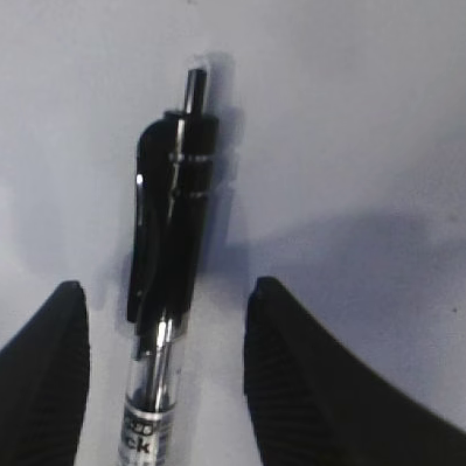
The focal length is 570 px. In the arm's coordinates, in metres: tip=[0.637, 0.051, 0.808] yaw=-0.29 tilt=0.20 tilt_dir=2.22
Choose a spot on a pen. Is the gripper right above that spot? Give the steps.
Pen: at (178, 145)
Where the gripper would land: (162, 295)
Gap right in the image: about 0.003 m
Gap up in the image: about 0.032 m
Image right, in the arm's axes = (cos(yaw), sin(yaw)) = (cos(-0.29), sin(-0.29)) = (0.958, -0.286)
Image up, in the arm's axes = (-sin(yaw), cos(yaw)) = (0.286, 0.958)
Move = gap right * image right + gap up * image up = 0.003 * (0.958, -0.286) + 0.032 * (0.286, 0.958) = (0.012, 0.030) m
Goal = tip + move = (0.637, 0.051) + (0.012, 0.030) = (0.649, 0.081) m
Distance to move = sqrt(0.012^2 + 0.030^2) = 0.032 m
Lined up (within 0.02 m)? 0.032 >= 0.02, so no
